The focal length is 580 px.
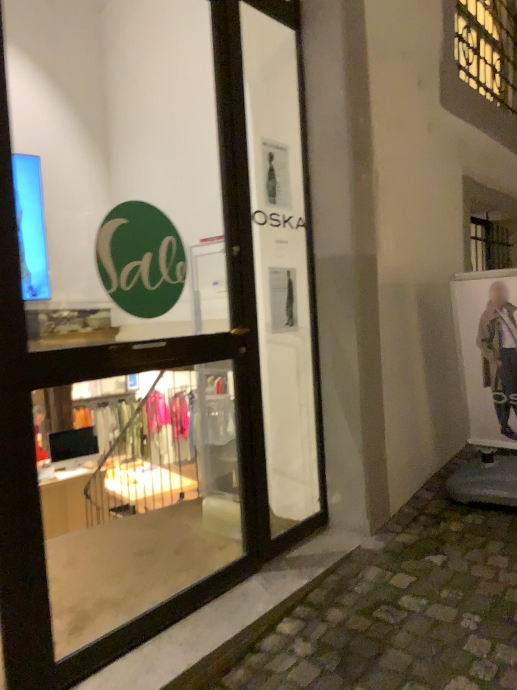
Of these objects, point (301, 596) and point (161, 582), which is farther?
point (161, 582)

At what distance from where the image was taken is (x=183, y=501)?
130 inches

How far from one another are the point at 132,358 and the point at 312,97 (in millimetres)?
1576

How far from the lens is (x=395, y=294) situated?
2.94 meters

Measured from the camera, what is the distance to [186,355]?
2.11 m

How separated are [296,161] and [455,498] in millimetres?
1846

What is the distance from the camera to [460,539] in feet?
8.25

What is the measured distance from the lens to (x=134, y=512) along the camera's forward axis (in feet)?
10.4

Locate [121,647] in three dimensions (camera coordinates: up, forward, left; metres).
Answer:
(-0.98, 1.83, 0.43)

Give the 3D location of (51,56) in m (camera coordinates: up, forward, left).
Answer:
(2.18, 4.48, 1.60)

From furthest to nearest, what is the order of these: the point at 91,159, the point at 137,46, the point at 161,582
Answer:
the point at 91,159, the point at 137,46, the point at 161,582

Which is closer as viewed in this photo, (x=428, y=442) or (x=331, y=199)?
(x=331, y=199)

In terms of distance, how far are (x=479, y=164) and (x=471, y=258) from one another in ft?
2.12

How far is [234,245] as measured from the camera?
2.45 meters

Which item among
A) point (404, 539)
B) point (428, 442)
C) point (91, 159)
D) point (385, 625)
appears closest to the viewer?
point (385, 625)

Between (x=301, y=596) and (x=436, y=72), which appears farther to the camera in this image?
(x=436, y=72)

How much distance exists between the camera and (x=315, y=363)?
277 centimetres

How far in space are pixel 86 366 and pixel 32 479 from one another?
1.19 ft

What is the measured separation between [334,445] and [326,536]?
42 cm

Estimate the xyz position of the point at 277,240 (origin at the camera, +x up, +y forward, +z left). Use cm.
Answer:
(50, 297, -10)

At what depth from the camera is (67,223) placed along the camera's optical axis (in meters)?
4.60

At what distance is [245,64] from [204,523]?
7.76 ft

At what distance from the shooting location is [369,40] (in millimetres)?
2723
